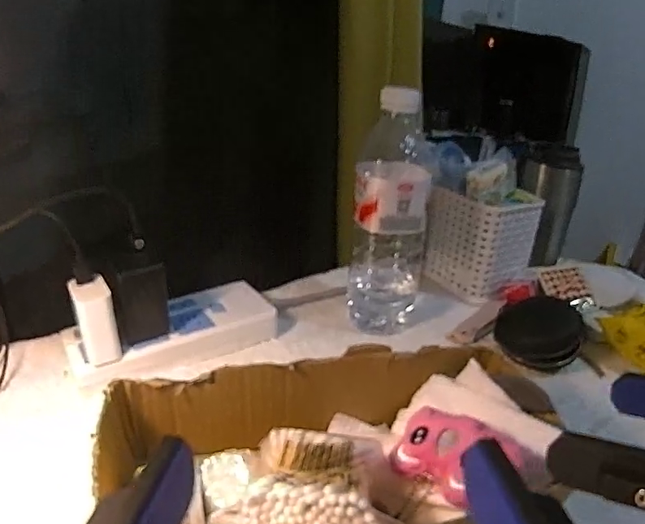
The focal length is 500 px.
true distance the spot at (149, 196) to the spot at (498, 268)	659 millimetres
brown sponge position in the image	No brown sponge in view
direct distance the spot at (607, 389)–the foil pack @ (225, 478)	357 millimetres
